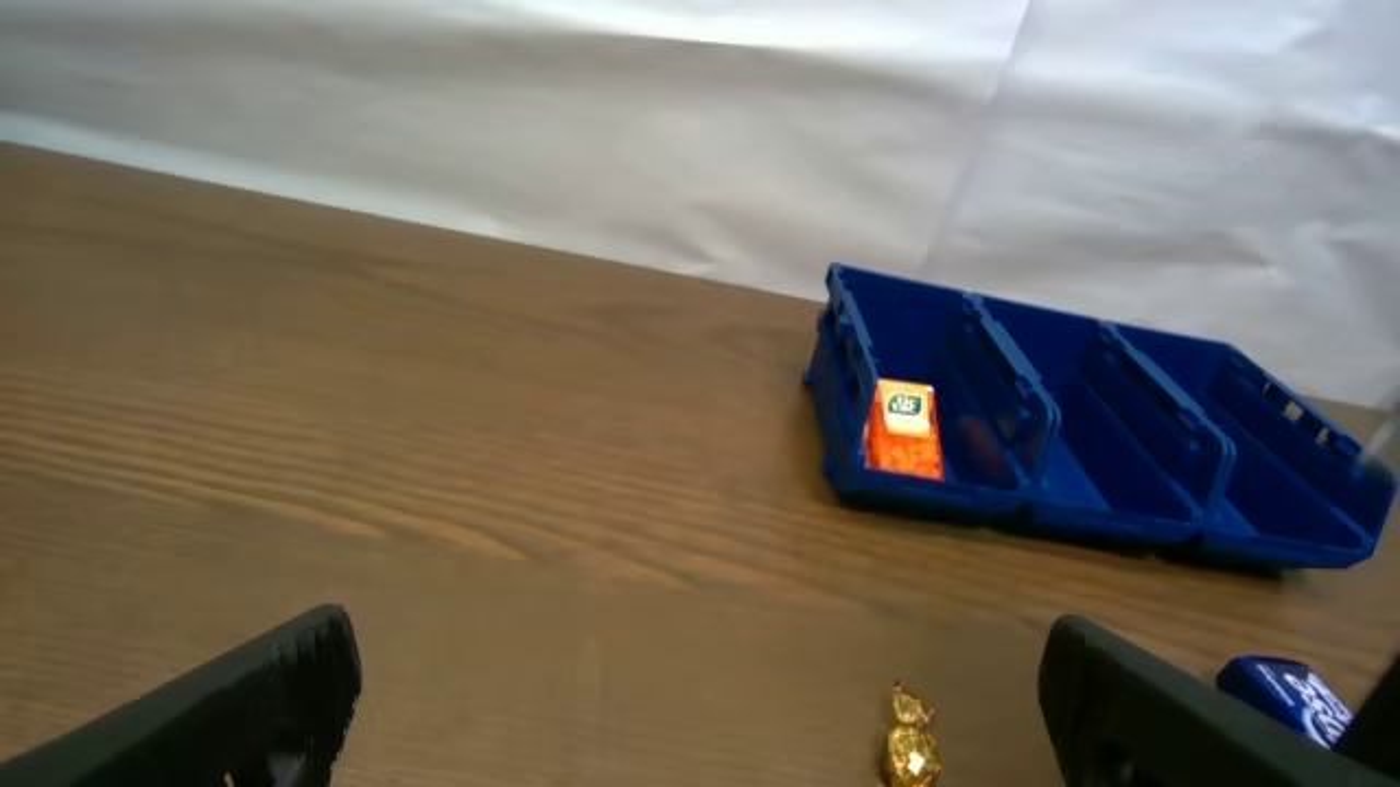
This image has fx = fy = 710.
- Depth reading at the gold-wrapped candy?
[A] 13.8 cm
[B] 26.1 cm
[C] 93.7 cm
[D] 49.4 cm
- [B] 26.1 cm
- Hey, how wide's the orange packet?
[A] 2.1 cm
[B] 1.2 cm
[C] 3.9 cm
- [C] 3.9 cm
